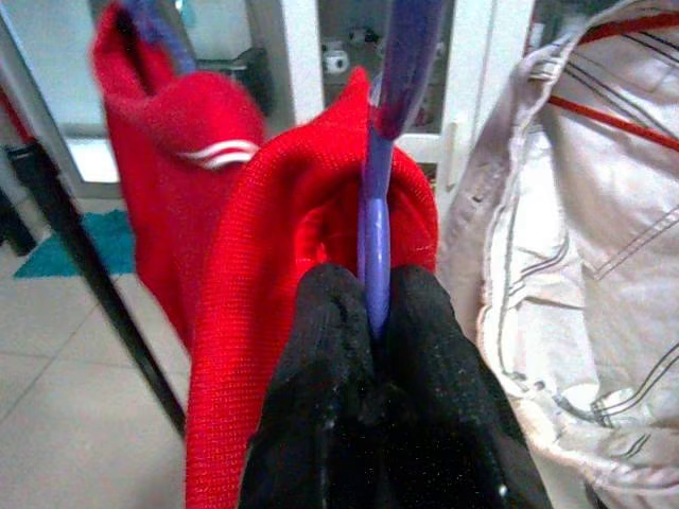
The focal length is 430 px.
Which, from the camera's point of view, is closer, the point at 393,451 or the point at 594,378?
the point at 393,451

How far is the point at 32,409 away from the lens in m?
0.91

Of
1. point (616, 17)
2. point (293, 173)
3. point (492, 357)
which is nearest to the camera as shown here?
point (293, 173)

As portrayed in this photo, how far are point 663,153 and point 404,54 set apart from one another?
0.32m

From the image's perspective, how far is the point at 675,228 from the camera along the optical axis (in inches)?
11.79

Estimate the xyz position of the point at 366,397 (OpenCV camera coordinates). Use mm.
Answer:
(4, 22, 62)

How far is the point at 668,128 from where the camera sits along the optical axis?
0.923 feet

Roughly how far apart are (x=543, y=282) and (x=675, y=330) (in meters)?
0.10

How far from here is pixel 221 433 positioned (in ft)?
0.32

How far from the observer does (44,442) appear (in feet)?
2.80

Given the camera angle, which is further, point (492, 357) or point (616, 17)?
point (492, 357)

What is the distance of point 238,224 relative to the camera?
0.10 m

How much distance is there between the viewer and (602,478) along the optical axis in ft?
1.04

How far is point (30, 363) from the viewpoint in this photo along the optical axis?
1.00 metres

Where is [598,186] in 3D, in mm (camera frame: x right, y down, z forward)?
(199, -49, 326)

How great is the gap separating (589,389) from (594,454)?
0.223 feet

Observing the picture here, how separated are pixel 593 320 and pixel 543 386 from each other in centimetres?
7.9
